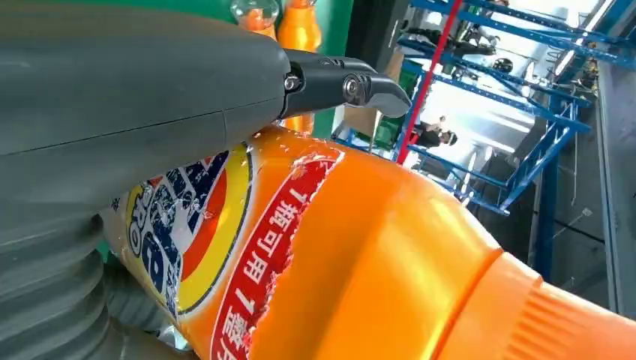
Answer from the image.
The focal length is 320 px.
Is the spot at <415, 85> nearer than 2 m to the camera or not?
no
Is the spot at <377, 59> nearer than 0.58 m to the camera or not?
no
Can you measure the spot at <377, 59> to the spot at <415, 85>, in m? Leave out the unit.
2.16
